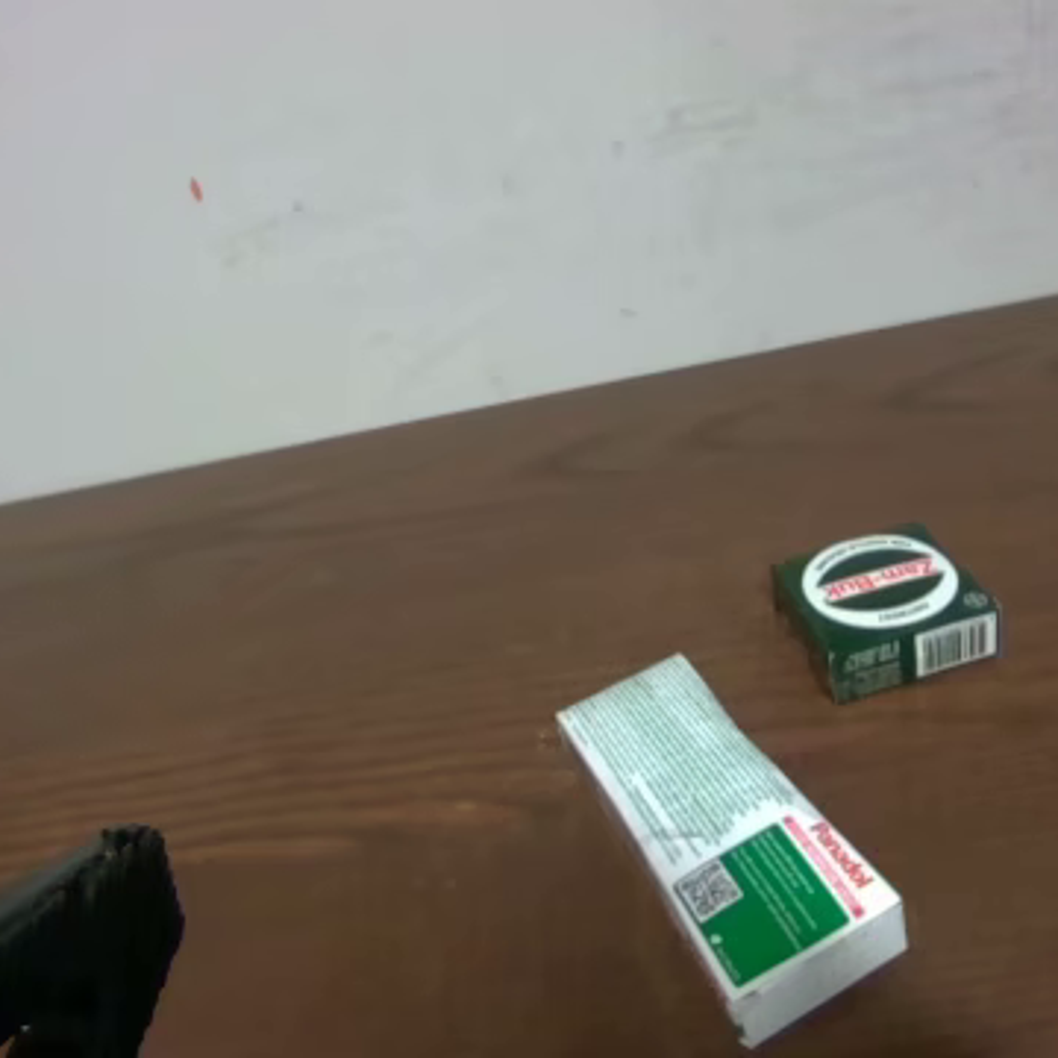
Tell me the distance from the viewpoint to the green Zam-Buk box located at column 894, row 615. Report lengths in centimeters. Roughly is fine. Number only. 34
Determine whether the green Zam-Buk box located at column 894, row 615 is narrower than 4 centimeters. True or false? False
